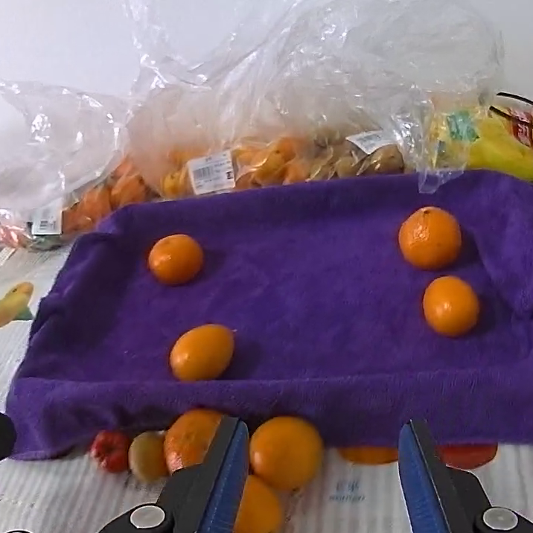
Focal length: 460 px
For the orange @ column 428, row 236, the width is 0.04 m.
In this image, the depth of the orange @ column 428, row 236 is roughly 0.29 m.
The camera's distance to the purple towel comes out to 0.33 m.
